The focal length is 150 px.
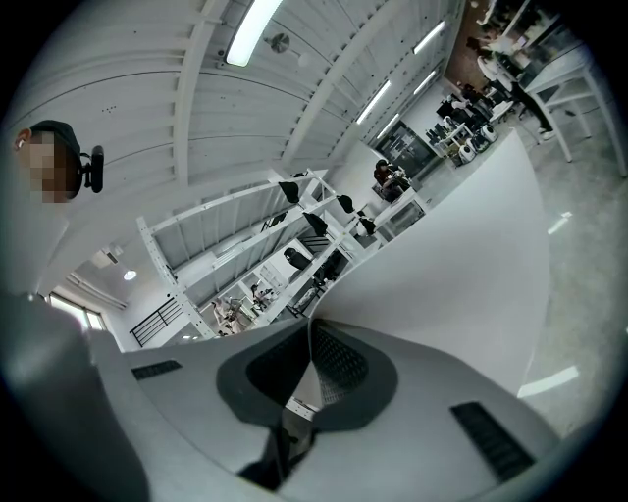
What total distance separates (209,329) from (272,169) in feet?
7.686

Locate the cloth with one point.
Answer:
[461, 266]

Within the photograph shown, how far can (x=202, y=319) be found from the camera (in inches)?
22.47

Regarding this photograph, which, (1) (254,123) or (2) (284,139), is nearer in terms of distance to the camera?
(1) (254,123)

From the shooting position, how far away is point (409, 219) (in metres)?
2.012

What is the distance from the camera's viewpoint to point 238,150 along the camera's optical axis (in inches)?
66.59

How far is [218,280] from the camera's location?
99.6 cm

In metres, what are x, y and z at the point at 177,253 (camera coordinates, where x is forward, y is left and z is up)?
(0.932, 1.100, -0.038)

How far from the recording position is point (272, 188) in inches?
54.43

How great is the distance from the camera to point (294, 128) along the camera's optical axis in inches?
82.46

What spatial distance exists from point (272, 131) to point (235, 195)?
61.43 inches

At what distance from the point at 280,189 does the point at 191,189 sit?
109.2 centimetres

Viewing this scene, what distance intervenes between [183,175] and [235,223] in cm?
81.9

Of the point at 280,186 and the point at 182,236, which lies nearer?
the point at 182,236

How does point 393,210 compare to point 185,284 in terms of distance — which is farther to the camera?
point 393,210

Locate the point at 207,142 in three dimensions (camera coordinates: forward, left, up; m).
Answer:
(1.249, 1.221, 1.207)

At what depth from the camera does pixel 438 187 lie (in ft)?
11.453

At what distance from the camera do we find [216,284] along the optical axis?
39.91 inches
